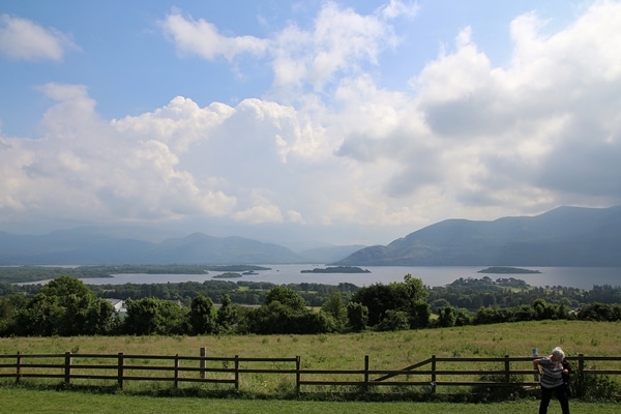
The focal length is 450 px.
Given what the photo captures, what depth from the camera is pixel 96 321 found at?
4834 cm

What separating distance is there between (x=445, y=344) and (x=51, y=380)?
2167 cm

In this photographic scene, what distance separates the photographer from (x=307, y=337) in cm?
3725

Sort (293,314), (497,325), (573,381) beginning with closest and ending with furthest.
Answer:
1. (573,381)
2. (497,325)
3. (293,314)

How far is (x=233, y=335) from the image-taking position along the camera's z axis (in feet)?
139

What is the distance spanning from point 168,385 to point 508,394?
11073 mm

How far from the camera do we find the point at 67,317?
162ft

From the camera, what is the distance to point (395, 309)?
59938 mm

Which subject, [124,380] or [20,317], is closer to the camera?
[124,380]

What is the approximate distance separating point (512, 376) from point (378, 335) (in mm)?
23907

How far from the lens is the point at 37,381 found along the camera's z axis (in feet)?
52.5

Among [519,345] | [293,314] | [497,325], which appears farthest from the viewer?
[293,314]

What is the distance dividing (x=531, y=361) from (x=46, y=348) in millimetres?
26996

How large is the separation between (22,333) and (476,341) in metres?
47.8

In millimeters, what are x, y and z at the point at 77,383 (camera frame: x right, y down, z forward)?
(-8211, 6208, 15742)

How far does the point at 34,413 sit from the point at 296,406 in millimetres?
7185

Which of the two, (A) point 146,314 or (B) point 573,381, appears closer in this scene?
(B) point 573,381

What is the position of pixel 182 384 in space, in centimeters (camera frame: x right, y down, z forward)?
(-436, 605, 1525)

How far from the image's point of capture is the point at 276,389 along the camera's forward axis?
14.8m

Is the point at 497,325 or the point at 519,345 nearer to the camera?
the point at 519,345

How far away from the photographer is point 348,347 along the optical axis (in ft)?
94.8

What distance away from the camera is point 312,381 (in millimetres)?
14664

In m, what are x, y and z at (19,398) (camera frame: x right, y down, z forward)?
(-9.09, 5.99, 13.96)
